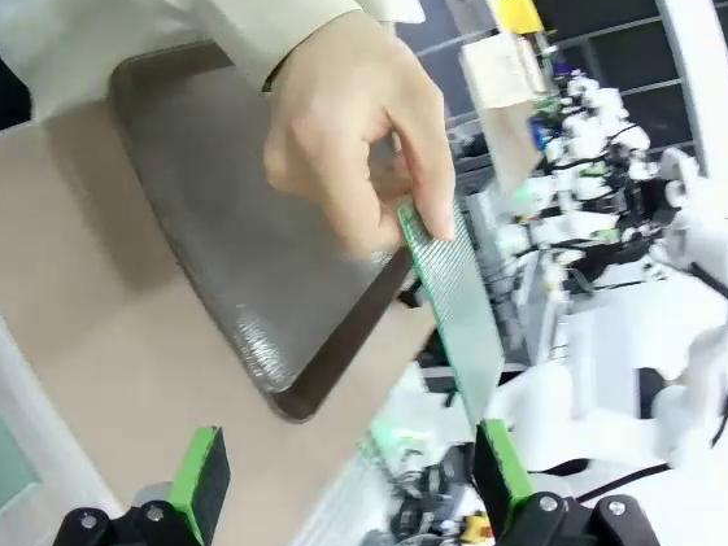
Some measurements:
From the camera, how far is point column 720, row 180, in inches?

161.5

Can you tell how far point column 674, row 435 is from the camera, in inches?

29.0

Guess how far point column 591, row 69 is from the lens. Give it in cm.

446.6

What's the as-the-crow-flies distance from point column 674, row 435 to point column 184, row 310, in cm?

88.5

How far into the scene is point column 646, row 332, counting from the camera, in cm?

319.1

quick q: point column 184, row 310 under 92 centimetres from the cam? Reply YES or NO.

YES.

